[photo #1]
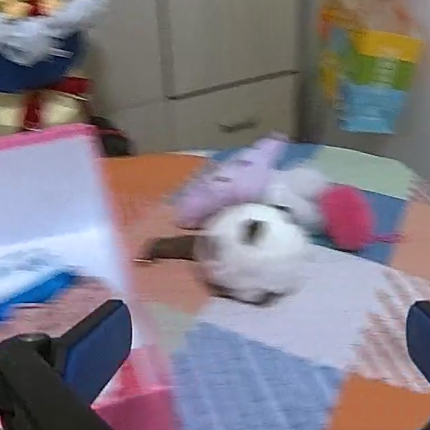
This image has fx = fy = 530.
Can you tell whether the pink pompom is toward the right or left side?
right

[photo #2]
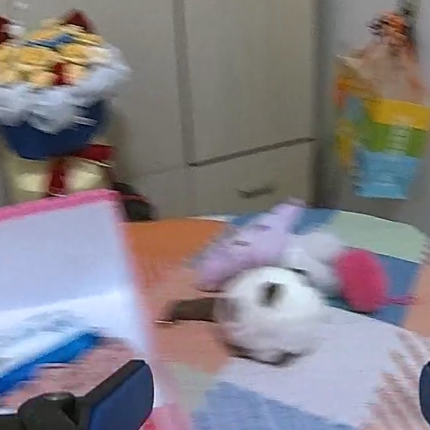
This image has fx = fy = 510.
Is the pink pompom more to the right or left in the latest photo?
right

